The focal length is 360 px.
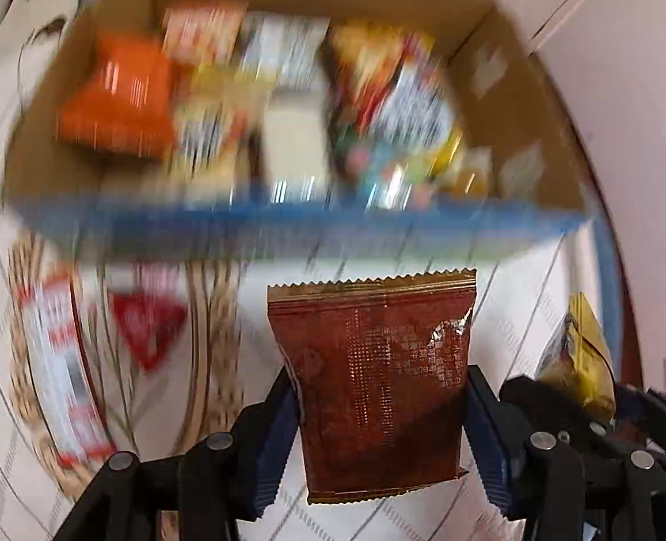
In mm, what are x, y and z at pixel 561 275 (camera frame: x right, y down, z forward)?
(225, 4, 296)

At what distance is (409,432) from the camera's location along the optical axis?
10.8cm

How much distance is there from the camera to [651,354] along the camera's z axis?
1.206 metres

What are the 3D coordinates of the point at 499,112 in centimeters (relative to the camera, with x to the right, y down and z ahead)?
(14.6, -14.5, 27.0)

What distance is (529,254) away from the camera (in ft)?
0.966

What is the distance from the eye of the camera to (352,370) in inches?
4.27

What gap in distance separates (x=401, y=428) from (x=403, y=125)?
231 mm

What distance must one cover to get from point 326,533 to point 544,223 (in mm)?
274

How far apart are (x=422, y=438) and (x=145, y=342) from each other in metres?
0.200

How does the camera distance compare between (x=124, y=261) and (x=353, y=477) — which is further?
(x=124, y=261)

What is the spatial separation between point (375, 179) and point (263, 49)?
0.492 feet

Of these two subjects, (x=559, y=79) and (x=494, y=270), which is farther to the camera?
(x=559, y=79)

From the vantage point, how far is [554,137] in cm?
21.5

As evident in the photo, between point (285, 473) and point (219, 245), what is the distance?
0.167m

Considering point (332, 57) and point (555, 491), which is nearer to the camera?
point (555, 491)

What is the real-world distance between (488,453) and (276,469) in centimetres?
5.7

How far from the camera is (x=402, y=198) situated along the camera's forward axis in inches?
9.63

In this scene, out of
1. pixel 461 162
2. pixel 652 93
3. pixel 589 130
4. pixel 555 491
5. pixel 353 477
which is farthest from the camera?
pixel 589 130

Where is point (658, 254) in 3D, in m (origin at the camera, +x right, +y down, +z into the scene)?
(1.560, -0.095, 1.162)

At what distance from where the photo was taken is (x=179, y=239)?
18.4 cm

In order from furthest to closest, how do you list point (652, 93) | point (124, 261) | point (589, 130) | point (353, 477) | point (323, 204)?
point (589, 130) → point (652, 93) → point (124, 261) → point (323, 204) → point (353, 477)

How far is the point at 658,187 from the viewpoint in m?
1.112

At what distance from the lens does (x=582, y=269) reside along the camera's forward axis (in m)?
0.297
